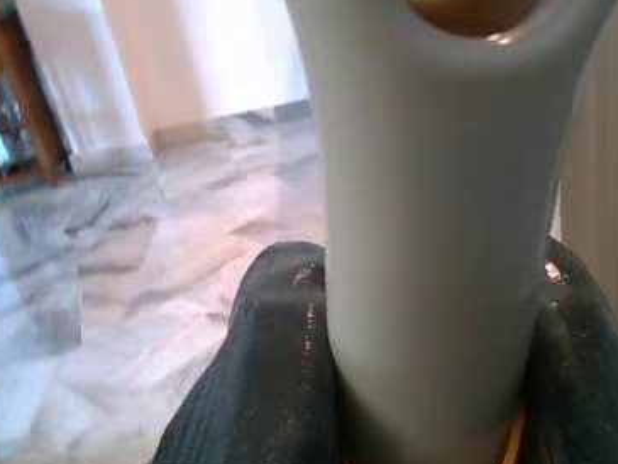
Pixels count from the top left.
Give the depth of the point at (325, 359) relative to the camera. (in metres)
0.066
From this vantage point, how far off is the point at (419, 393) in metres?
0.063
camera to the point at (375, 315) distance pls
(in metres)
0.061
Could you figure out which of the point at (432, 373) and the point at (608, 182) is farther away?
point at (608, 182)
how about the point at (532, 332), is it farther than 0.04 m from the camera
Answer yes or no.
Yes
